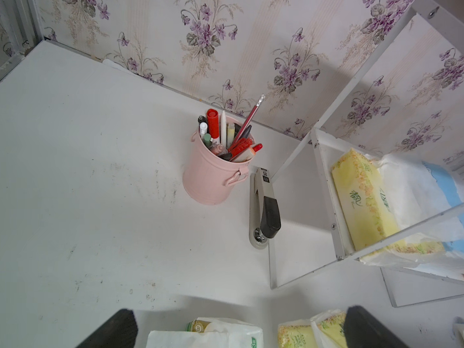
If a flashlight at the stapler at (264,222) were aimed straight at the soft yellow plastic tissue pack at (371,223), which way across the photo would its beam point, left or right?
right
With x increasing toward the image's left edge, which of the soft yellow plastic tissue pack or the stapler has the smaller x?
the soft yellow plastic tissue pack
